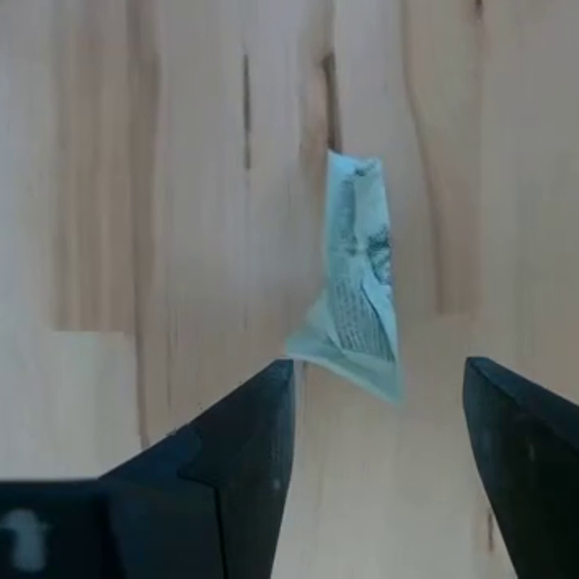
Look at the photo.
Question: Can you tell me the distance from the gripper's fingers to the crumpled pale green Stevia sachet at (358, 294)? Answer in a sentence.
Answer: The crumpled pale green Stevia sachet at (358, 294) is located 2.2cm from the end effector's fingertips.

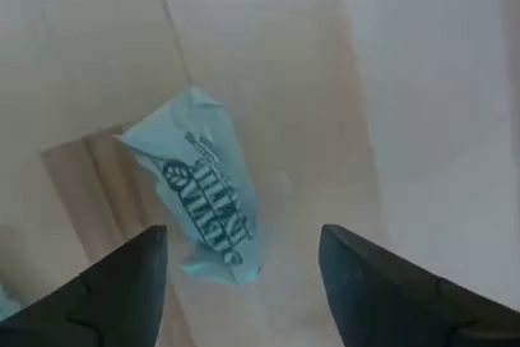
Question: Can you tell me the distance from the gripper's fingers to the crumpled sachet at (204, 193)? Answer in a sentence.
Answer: The crumpled sachet at (204, 193) is located 1.6cm from the end effector's fingertips.

